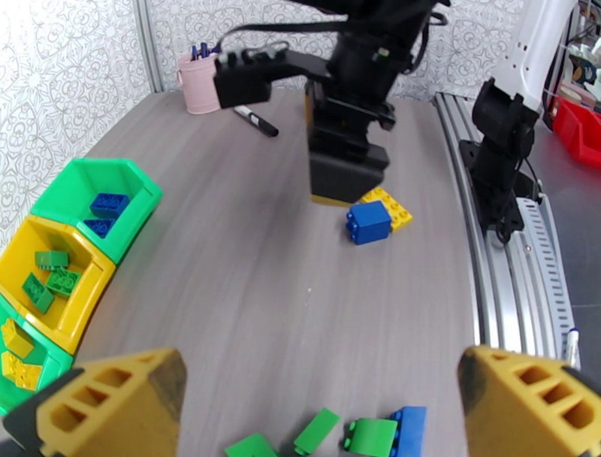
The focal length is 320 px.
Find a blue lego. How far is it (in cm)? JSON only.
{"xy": [370, 221], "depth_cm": 32.7}
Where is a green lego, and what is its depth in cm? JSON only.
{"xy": [372, 438], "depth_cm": 18.5}
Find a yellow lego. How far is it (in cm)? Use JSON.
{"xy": [401, 218], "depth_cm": 35.8}
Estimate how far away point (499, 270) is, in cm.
31.3
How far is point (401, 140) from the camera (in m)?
0.488
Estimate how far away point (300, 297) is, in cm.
30.4
